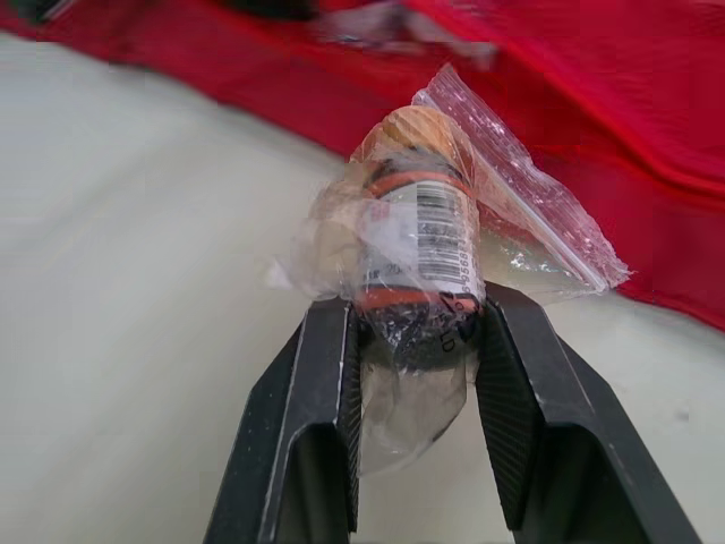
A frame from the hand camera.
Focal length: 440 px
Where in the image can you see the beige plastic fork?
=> I can't see the beige plastic fork here.
